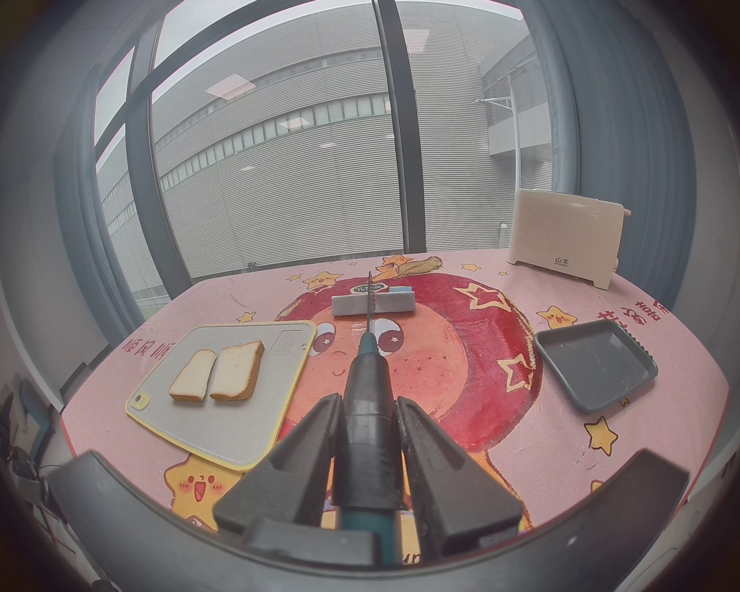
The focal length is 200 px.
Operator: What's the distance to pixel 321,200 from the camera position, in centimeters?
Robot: 83.5 cm
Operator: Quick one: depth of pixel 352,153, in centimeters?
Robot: 72.7 cm
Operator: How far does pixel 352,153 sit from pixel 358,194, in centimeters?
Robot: 17.5 cm
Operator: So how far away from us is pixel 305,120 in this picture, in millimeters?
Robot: 656 mm
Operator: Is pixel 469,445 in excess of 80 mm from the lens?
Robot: yep
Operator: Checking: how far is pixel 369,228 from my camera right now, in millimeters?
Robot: 884 mm
